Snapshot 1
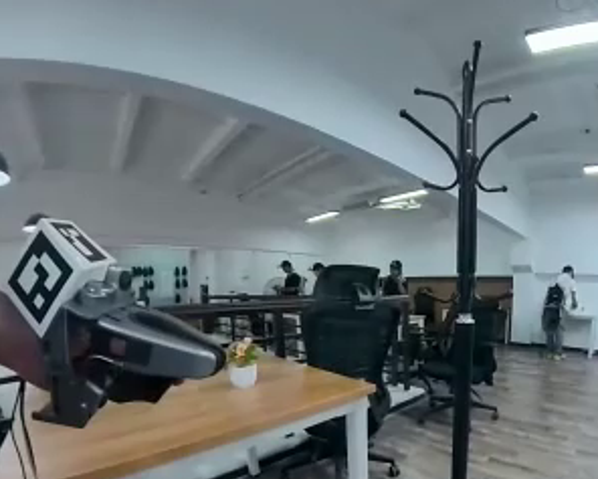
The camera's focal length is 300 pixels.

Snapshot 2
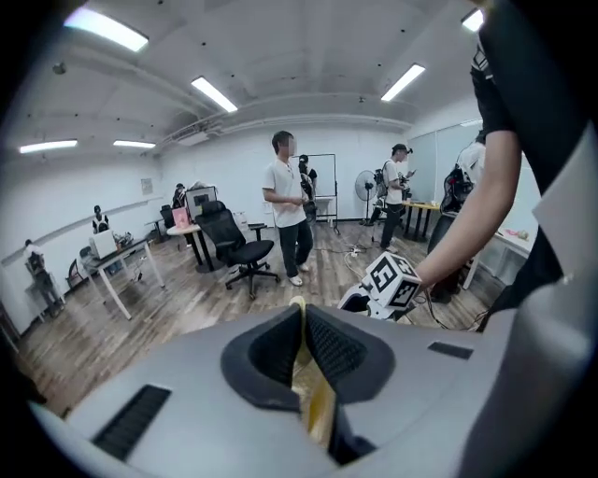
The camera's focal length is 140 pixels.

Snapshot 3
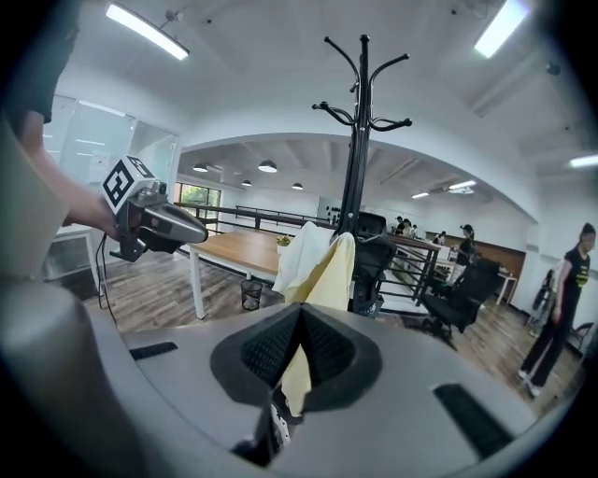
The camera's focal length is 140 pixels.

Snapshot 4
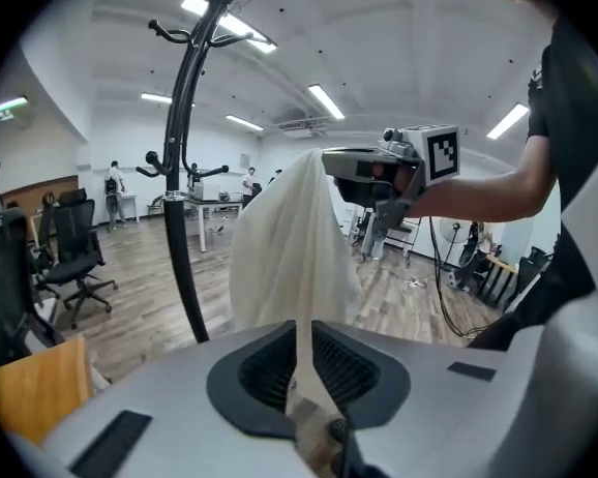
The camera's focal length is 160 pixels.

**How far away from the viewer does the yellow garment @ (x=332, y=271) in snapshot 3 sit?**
About 0.24 metres.

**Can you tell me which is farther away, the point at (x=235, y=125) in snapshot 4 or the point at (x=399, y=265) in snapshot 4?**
The point at (x=235, y=125) in snapshot 4.

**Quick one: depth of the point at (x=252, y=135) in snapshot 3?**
About 1.73 metres.

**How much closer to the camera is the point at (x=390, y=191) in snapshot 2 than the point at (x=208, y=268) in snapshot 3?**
0.35 metres.

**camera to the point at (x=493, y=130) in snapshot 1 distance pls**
About 3.76 metres.

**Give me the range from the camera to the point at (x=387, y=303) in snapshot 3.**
About 1.68 metres.

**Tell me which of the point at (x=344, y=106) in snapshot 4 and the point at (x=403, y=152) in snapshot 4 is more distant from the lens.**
The point at (x=344, y=106) in snapshot 4.

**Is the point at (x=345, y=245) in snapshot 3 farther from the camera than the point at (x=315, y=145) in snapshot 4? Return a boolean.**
False

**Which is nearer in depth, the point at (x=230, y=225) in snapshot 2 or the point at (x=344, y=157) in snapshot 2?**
The point at (x=230, y=225) in snapshot 2.

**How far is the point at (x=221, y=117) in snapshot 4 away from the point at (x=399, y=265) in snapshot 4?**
About 6.24 metres.

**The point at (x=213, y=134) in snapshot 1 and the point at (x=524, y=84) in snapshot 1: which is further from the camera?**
The point at (x=213, y=134) in snapshot 1.

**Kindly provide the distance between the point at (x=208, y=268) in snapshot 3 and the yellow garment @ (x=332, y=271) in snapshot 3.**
About 2.47 metres.

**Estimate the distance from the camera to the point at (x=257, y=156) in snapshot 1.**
About 6.05 metres.

